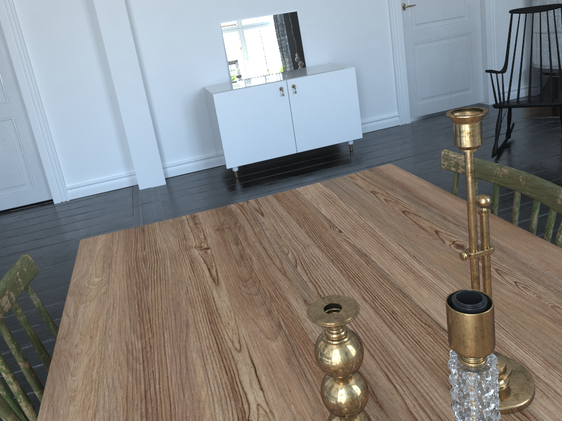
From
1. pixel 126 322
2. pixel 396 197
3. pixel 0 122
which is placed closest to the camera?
pixel 126 322

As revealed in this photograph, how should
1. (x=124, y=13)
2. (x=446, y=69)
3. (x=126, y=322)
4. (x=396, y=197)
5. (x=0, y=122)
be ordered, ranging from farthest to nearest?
(x=446, y=69)
(x=0, y=122)
(x=124, y=13)
(x=396, y=197)
(x=126, y=322)

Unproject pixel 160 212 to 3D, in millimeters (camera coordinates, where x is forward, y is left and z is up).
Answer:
(3674, 877, -12)

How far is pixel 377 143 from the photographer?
4.46 m

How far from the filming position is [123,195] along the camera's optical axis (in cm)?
418

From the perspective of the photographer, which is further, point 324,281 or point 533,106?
point 533,106

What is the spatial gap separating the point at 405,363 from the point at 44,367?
185 cm

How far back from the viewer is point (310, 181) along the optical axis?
380 centimetres

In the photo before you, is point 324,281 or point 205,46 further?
point 205,46

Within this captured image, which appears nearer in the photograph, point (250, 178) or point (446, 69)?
point (250, 178)

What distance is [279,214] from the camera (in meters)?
1.45

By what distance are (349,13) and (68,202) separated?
9.79 ft

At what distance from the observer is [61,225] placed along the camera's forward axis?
3752 millimetres

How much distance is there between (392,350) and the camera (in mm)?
853

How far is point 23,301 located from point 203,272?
198cm

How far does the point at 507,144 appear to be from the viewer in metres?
3.90

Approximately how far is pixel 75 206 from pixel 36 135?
662 millimetres

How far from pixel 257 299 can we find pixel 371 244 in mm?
314

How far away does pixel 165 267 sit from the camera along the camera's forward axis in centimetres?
125

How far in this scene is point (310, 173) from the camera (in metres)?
3.99

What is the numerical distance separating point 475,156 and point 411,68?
4.87 ft

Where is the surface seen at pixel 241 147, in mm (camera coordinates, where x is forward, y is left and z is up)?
(3999, 316, 505)

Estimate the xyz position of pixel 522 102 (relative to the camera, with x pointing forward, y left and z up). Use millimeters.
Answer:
(3656, -1797, 804)
